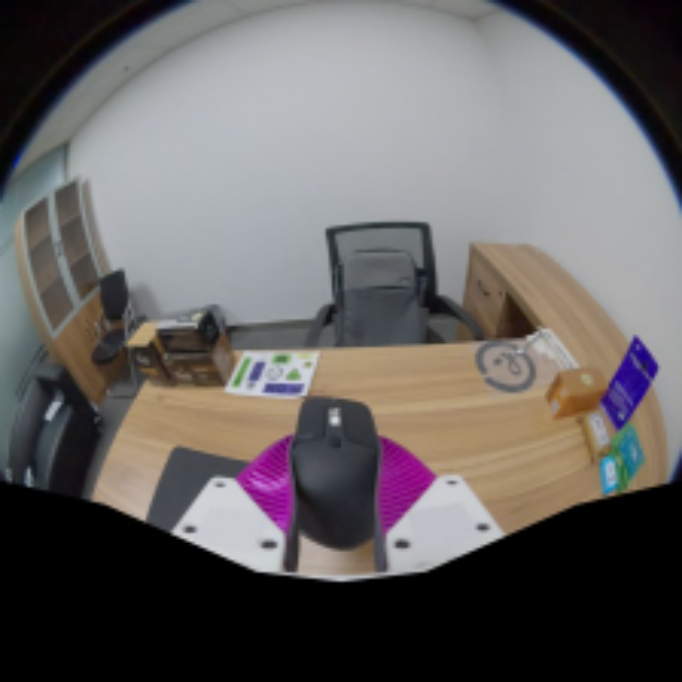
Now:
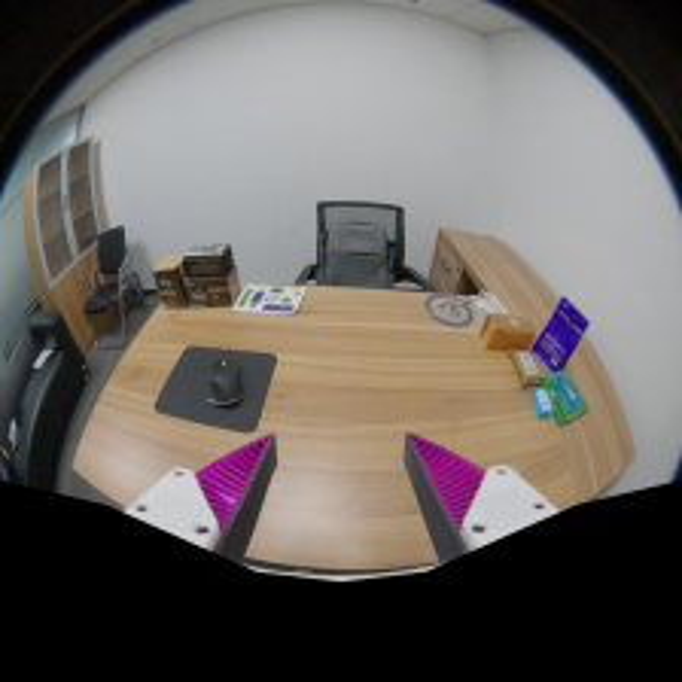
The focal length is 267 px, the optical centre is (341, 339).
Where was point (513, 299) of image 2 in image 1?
[570, 332]
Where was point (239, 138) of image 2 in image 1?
[230, 162]
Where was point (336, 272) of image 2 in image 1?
[357, 315]
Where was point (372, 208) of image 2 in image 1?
[393, 229]
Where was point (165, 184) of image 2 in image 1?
[160, 221]
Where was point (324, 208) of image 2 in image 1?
[335, 235]
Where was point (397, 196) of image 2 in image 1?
[417, 210]
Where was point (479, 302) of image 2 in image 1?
[538, 345]
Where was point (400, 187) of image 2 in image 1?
[419, 199]
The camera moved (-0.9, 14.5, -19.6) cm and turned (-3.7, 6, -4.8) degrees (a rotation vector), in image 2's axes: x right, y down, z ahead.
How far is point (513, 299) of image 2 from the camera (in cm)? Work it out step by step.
Match in image 1: (570, 332)
Lens distortion: too large to triangulate
Depth by eye ≈ 85.4 cm
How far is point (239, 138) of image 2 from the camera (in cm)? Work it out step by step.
Match in image 1: (230, 162)
Lens distortion: too large to triangulate
Depth by eye ≈ 129.4 cm
